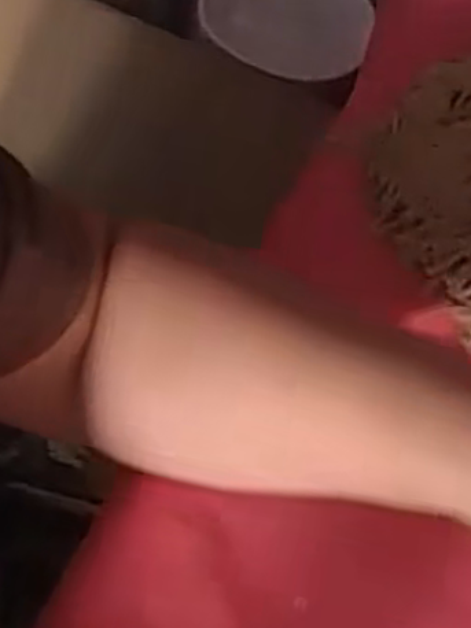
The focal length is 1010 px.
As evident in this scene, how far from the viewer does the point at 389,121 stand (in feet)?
1.624

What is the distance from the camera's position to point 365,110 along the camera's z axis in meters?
0.503

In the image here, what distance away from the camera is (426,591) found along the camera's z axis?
0.403 metres

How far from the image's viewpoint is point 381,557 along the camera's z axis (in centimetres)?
40.4

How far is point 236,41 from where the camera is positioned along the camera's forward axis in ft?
2.919

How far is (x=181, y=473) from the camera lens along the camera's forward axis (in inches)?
15.59

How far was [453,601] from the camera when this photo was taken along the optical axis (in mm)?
404

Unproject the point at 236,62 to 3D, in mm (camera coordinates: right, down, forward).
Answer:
(2, -229, 899)

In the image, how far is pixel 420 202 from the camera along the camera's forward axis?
0.468 m

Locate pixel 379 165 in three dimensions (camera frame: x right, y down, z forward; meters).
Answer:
(0.068, -0.071, 0.478)

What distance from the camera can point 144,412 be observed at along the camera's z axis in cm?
36.8

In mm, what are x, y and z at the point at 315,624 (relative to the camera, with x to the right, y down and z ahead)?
(28, 112, 392)
